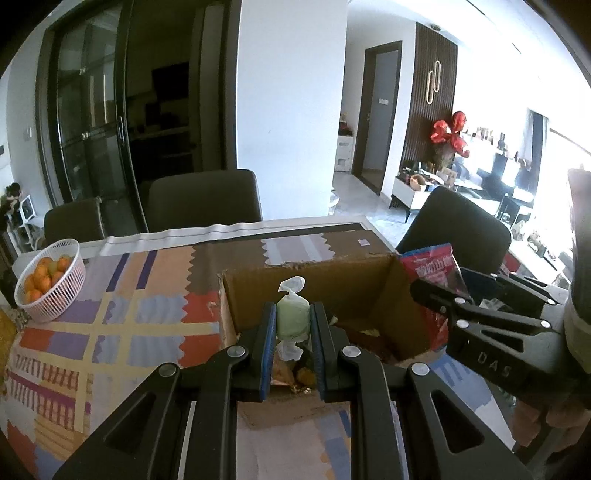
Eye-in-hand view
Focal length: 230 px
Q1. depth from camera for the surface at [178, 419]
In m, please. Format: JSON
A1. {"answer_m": 0.051}

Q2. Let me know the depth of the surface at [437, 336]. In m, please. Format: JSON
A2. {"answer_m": 0.150}

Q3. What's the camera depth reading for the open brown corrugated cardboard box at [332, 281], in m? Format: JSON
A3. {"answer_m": 0.283}

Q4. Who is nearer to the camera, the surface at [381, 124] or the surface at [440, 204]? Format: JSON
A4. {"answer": "surface at [440, 204]"}

